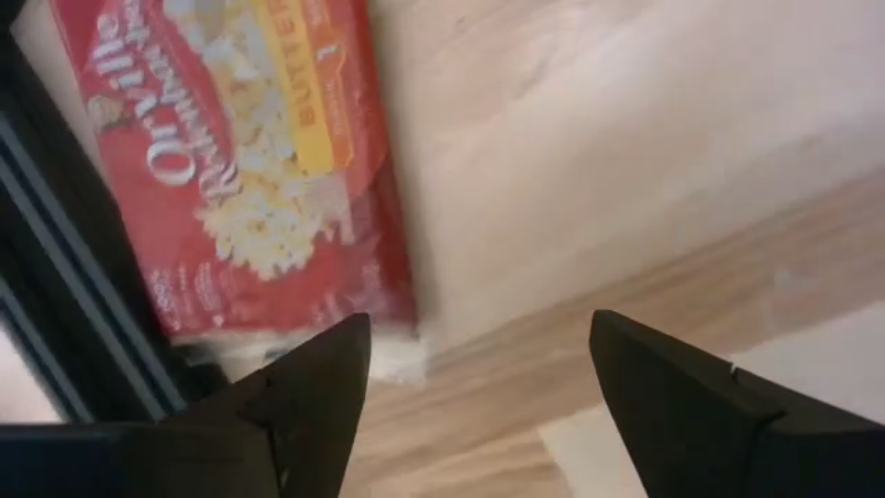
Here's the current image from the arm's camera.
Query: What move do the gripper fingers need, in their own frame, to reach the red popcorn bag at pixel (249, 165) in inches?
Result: The fingertips need to go 2.8 inches to the left, 1.3 inches up and 1.6 inches forward.
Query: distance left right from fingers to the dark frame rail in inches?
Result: It's 6.3 inches to the left.
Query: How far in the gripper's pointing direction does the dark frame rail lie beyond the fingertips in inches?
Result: Close to 2.4 inches.
